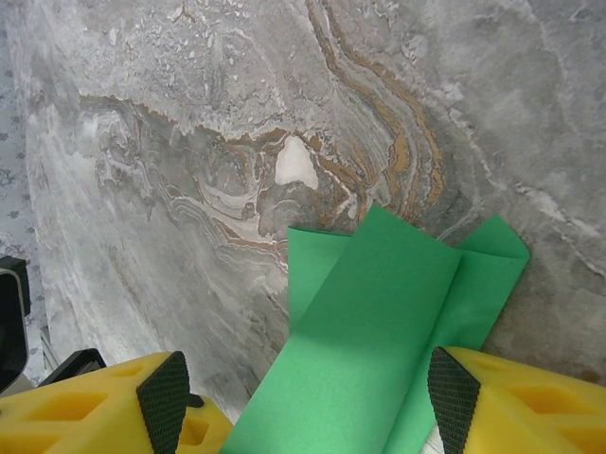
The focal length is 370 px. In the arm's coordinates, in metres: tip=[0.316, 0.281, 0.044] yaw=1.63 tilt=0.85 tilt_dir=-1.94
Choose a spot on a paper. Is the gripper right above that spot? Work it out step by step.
Paper: at (380, 293)
Spot straight below the gripper: (326, 358)
Gap right in the picture: about 0.012 m
Gap up in the picture: about 0.018 m
Picture right, in the arm's axes = (cos(yaw), sin(yaw)) = (cos(1.63), sin(1.63)) = (-0.059, 0.998)
Picture up, in the arm's axes = (-sin(yaw), cos(yaw)) = (-0.998, -0.059)
Move = gap right * picture right + gap up * picture up = 0.012 * (-0.059, 0.998) + 0.018 * (-0.998, -0.059) = (-0.019, 0.011) m
Target = tip + move = (0.316, 0.281) + (-0.019, 0.011) = (0.297, 0.292) m
Length of the move = sqrt((-0.019)^2 + 0.011^2) = 0.022 m
Lined up (within 0.02 m)? 0.022 >= 0.02, so no
